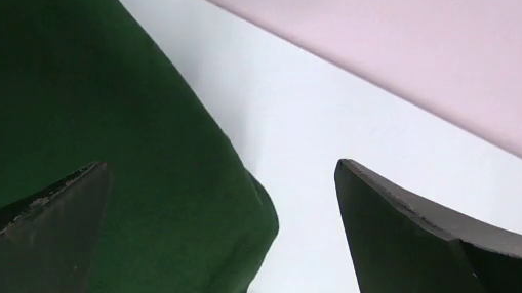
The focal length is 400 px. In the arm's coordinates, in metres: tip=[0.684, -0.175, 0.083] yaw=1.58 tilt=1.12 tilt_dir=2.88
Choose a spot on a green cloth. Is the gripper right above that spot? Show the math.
Green cloth: pixel (29, 79)
Spot straight below the gripper: (175, 176)
Gap right in the picture ≈ -0.065 m
Gap up in the picture ≈ 0.042 m
Picture right, in the arm's axes = (cos(yaw), sin(yaw)) = (cos(1.58), sin(1.58)) = (-0.009, 1.000)
Picture up, in the arm's axes = (-sin(yaw), cos(yaw)) = (-1.000, -0.009)
Move = gap right · picture right + gap up · picture up = -0.065 · (-0.009, 1.000) + 0.042 · (-1.000, -0.009) = (-0.041, -0.065) m
New position = tip + move = (0.684, -0.175) + (-0.041, -0.065) = (0.643, -0.240) m
Length of the move = √((-0.041)² + (-0.065)²) = 0.077 m
Lined up (within 0.02 m)? 0.077 ≥ 0.02, so no
